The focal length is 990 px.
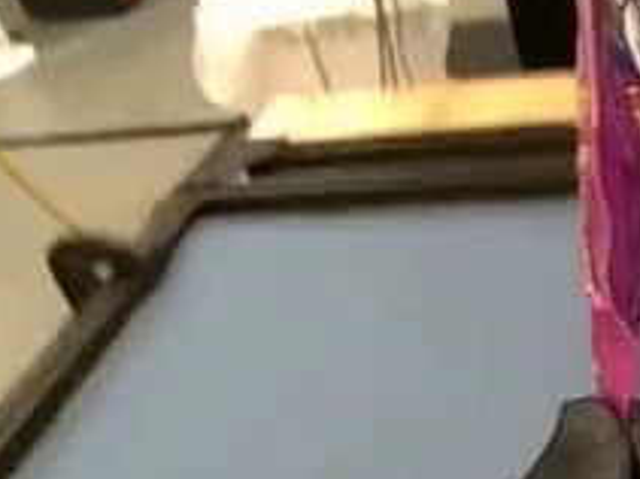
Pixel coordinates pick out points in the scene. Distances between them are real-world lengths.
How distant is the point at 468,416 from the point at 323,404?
0.086 meters

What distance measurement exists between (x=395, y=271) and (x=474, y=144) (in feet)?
0.416

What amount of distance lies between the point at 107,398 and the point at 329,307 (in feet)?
0.456

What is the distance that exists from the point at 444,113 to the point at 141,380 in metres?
0.304

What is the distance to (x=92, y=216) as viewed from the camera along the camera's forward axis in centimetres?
289.2

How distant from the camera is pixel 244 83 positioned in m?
2.004

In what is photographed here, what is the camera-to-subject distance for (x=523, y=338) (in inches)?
20.85

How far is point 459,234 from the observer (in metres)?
0.633

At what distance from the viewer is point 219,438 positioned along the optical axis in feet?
1.796

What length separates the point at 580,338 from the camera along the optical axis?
514 mm

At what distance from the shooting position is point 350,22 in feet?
5.968

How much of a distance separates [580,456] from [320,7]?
5.941 ft

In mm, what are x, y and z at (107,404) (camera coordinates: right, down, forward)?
(-119, 97, 606)

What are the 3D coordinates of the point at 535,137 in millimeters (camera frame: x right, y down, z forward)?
(150, -71, 671)

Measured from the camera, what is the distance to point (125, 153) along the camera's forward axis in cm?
317.8

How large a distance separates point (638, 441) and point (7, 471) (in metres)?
0.540

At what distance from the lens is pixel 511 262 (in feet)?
1.946

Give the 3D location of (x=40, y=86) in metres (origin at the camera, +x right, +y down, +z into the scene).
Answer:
(-0.989, -0.556, 3.932)
